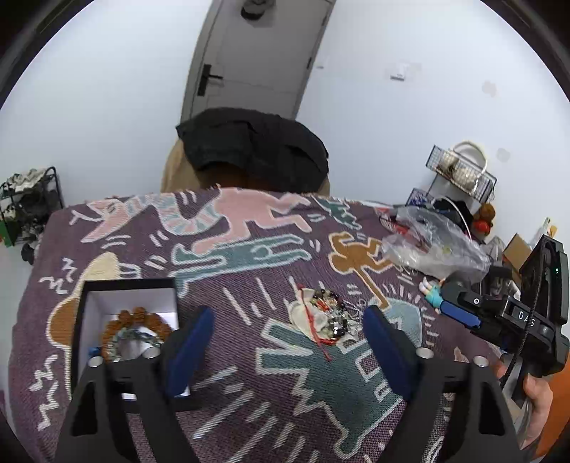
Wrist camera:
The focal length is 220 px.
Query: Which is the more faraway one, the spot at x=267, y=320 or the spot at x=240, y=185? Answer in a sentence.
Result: Of the spot at x=267, y=320 and the spot at x=240, y=185, the one with the larger depth is the spot at x=240, y=185.
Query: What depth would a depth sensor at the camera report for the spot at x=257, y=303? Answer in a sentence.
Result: In this image, the depth of the spot at x=257, y=303 is roughly 26.3cm.
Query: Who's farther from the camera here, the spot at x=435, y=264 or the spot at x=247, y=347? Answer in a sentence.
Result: Between the spot at x=435, y=264 and the spot at x=247, y=347, the more distant from the lens is the spot at x=435, y=264.
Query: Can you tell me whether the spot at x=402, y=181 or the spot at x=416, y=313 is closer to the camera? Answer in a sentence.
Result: In the depth comparison of the spot at x=402, y=181 and the spot at x=416, y=313, the closer one is the spot at x=416, y=313.
